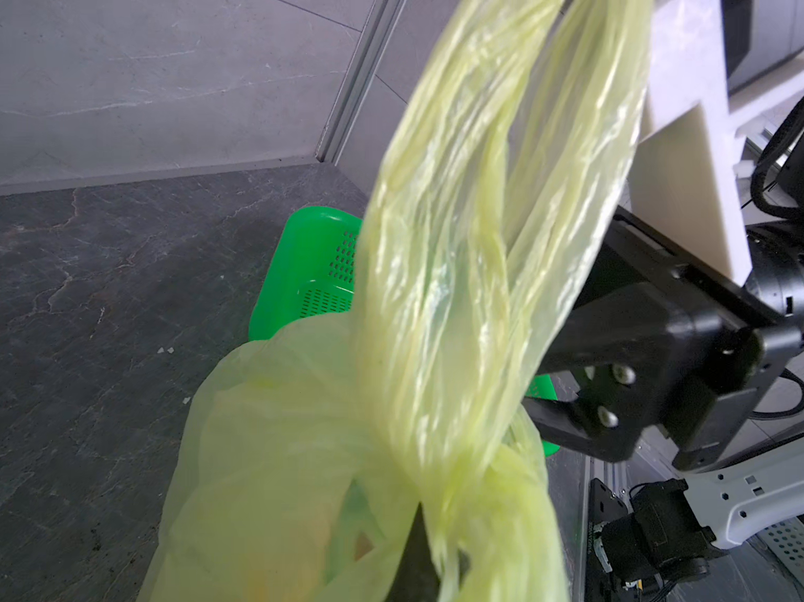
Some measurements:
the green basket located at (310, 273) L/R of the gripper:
Left.
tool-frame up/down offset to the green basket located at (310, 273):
Down by 3.7 inches.
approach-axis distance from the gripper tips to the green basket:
14.8 inches.
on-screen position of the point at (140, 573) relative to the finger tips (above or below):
Below.
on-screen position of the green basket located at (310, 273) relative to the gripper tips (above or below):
Above.
